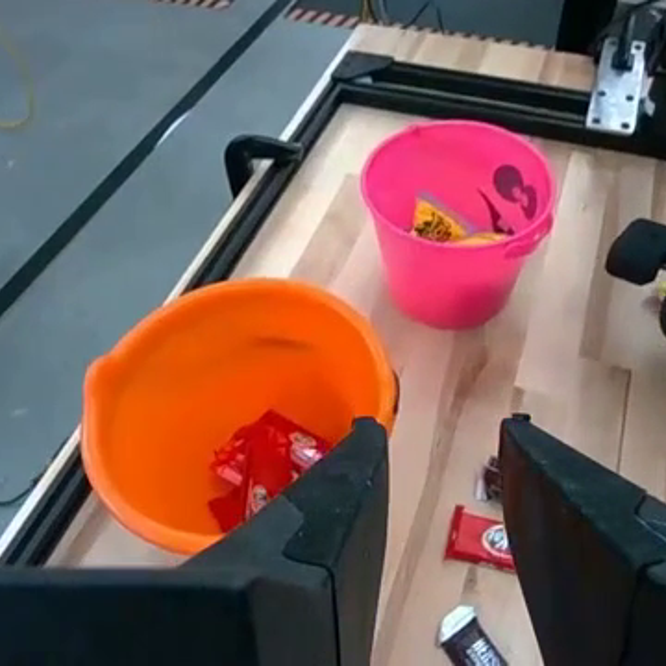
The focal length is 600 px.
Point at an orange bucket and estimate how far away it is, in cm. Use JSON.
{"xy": [256, 345], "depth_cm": 39.9}
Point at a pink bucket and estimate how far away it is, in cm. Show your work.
Position in the image: (465, 163)
Opposite edges: (440, 123), (493, 315)
Apparent size = sqrt((493 - 440)**2 + (315 - 123)**2) = 199 px
True size ~ 16.6 cm
Depth = focal length * true size / apparent size = 600 * 16.6 / 199 = 50.1 cm
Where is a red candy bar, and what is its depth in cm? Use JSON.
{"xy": [478, 542], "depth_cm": 39.7}
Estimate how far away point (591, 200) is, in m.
0.60
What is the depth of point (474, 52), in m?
0.76
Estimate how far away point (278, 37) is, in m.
2.44
